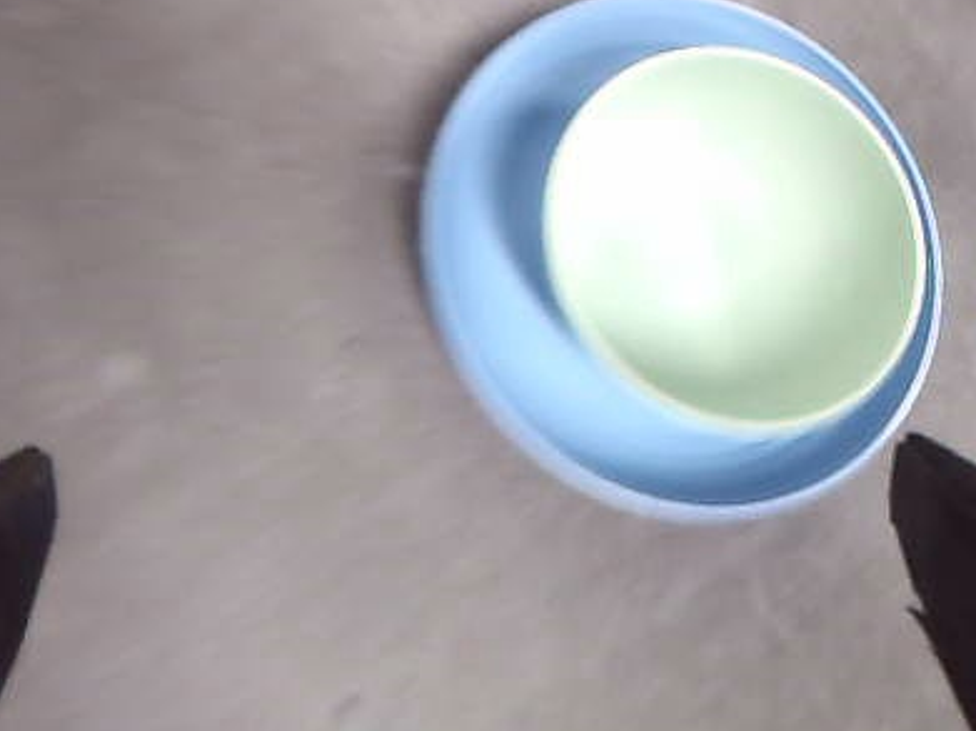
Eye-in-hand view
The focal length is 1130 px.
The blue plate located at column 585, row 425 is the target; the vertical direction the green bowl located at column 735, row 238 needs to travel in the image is down.
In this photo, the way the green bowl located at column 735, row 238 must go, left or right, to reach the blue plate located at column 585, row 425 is left.
